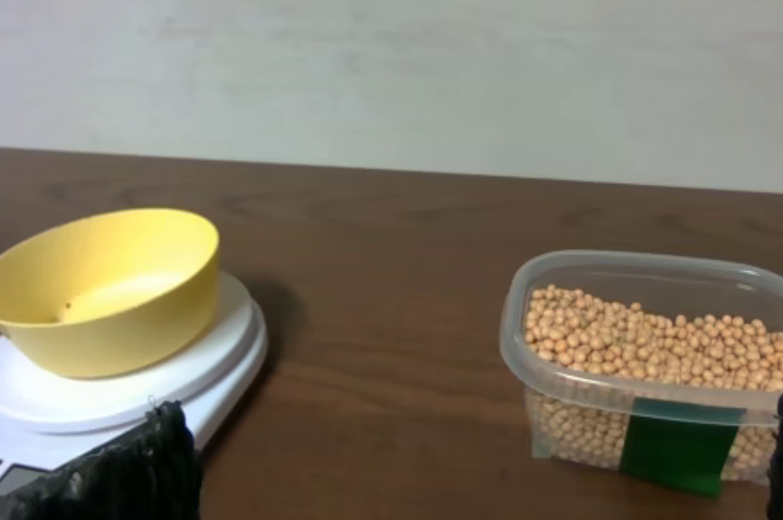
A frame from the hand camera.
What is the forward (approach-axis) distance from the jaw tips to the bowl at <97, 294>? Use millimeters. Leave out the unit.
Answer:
232
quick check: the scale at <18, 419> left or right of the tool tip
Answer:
left
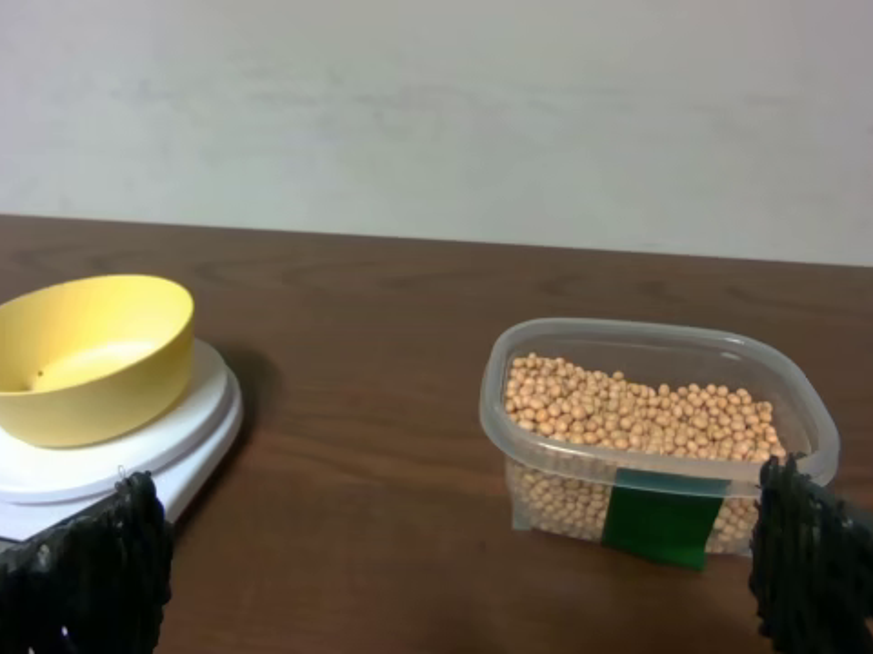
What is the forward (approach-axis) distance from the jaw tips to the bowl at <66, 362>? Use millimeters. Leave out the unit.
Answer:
232
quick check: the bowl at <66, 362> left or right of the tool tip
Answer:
left
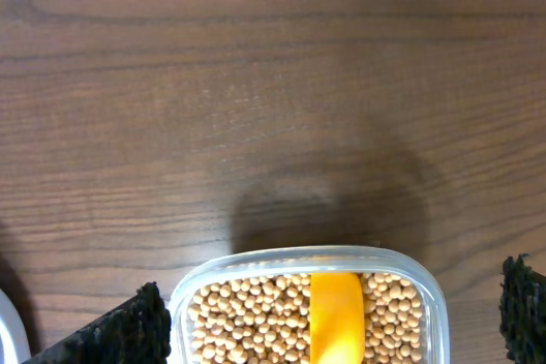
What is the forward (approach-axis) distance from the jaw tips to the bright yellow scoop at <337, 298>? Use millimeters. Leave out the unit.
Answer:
73
